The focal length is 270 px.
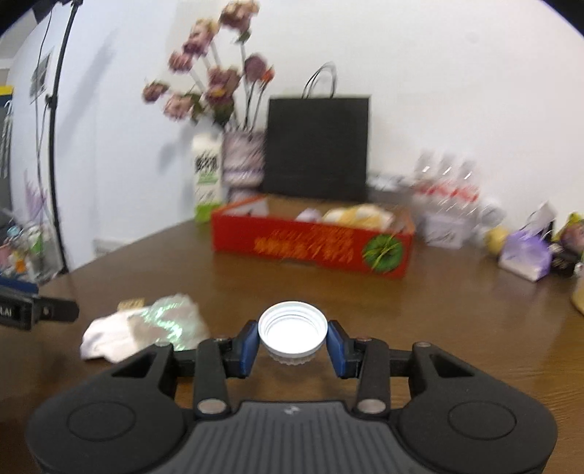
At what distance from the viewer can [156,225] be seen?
944mm

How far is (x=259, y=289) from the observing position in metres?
0.342

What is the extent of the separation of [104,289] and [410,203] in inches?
24.96

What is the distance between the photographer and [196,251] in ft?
1.532

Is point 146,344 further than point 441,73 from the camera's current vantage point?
No

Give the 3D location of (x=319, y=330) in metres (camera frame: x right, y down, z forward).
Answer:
(0.014, 0.035, 0.137)

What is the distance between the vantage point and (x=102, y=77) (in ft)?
2.575

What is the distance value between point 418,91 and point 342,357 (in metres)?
0.750

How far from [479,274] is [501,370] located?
276 mm

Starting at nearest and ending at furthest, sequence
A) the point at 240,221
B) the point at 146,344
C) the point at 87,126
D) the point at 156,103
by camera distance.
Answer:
the point at 146,344 < the point at 240,221 < the point at 156,103 < the point at 87,126

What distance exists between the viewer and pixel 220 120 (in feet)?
2.046

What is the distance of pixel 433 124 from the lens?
587 mm

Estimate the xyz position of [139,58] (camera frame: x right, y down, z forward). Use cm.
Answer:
(-61.4, -81.9, 72.1)

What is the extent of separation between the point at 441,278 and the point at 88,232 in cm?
147.8

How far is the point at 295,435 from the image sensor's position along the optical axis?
0.047 metres

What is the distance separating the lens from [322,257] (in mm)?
408

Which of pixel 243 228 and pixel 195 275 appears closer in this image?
pixel 195 275

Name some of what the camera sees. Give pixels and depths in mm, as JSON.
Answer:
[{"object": "wooden table", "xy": [456, 328], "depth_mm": 261}, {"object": "plastic bottle", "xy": [443, 186], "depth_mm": 593}, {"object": "red cardboard box", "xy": [310, 244], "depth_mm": 407}, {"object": "white screw cap", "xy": [292, 330], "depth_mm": 139}, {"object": "cloth", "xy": [106, 335], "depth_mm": 205}]
